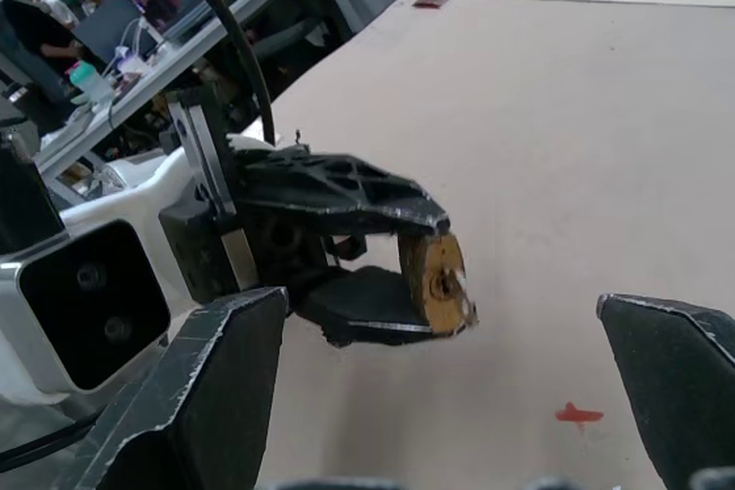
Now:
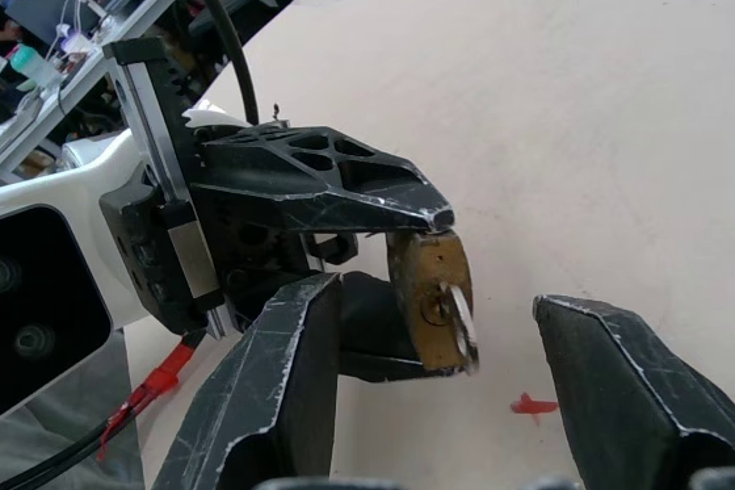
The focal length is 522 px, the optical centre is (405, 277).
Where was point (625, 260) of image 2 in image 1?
hidden
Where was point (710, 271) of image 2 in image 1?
hidden
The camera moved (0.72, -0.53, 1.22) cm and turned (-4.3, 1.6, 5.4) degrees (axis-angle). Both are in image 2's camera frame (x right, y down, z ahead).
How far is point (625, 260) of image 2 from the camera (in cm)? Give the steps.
In image 1: hidden, so can't triangulate
Depth ~ 17.8 cm
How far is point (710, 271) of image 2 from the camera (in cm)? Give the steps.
In image 1: hidden, so can't triangulate
Depth ~ 16.0 cm
